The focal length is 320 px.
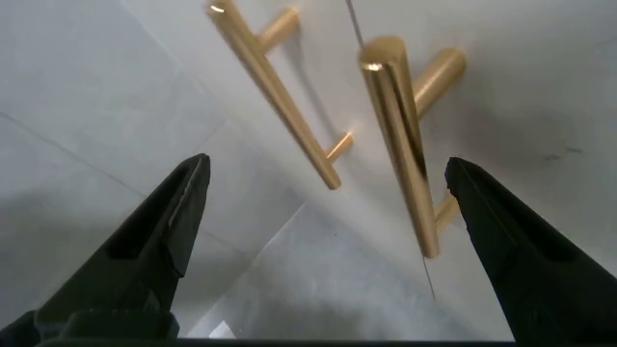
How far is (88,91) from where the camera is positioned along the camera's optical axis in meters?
0.469

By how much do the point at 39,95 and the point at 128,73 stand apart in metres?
0.119

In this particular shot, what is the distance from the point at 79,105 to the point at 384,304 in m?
0.665

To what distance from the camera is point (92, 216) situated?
0.564 metres

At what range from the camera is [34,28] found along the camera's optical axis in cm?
40.4

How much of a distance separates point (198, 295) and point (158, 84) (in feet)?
1.818

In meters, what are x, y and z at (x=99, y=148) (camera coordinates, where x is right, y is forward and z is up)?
(-0.342, 0.519, 0.040)

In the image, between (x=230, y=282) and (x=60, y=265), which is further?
(x=230, y=282)

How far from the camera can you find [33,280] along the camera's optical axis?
55.1 centimetres

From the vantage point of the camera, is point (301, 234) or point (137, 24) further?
point (301, 234)

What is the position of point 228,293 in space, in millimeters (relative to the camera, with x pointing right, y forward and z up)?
(-209, 833, -319)

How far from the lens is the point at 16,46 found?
0.403 metres

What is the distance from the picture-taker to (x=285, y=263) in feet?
2.657

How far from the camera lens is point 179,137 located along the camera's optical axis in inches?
23.26

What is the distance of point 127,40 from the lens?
0.467m

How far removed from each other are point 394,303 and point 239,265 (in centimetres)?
41.1

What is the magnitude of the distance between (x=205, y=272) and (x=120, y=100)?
473mm

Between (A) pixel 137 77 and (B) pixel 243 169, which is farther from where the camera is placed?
(B) pixel 243 169

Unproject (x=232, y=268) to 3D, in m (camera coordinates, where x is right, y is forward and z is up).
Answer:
(-0.196, 0.835, -0.253)

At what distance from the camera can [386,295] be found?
0.680m

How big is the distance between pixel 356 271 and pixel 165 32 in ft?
1.977
